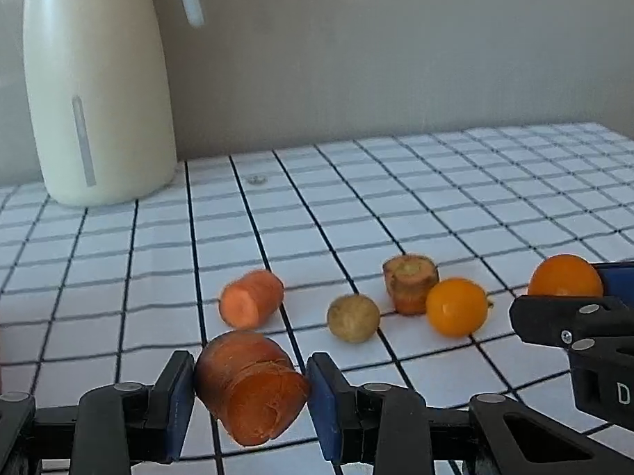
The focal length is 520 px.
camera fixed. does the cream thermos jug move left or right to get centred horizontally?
Right.
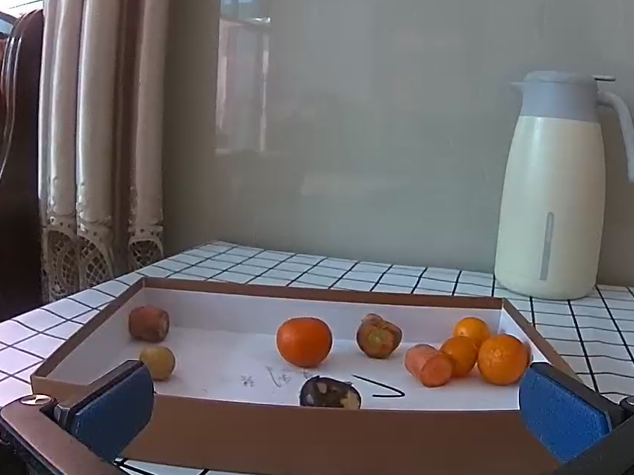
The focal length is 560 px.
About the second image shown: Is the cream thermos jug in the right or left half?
Right.
